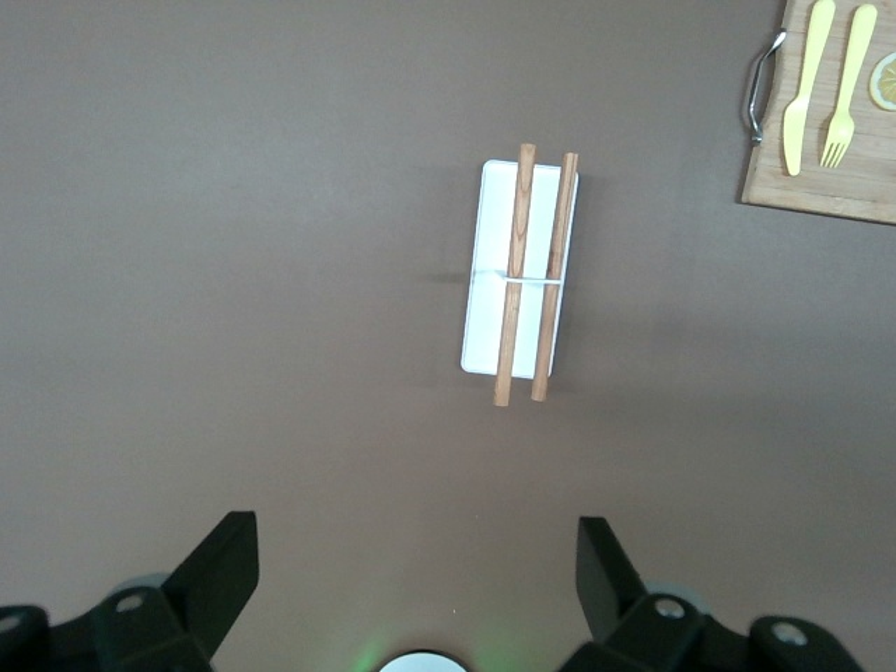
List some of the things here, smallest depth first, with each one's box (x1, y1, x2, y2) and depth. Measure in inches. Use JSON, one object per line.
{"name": "wooden stick", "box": [494, 144, 536, 406], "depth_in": 18.7}
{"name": "wooden stick", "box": [531, 153, 578, 402], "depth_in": 20.1}
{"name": "yellow fork", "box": [822, 4, 878, 168], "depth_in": 22.6}
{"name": "yellow knife", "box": [783, 0, 836, 175], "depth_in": 22.9}
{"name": "wooden cutting board", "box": [742, 0, 896, 224], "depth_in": 23.2}
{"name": "white rectangular tray", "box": [461, 160, 573, 379], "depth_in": 24.2}

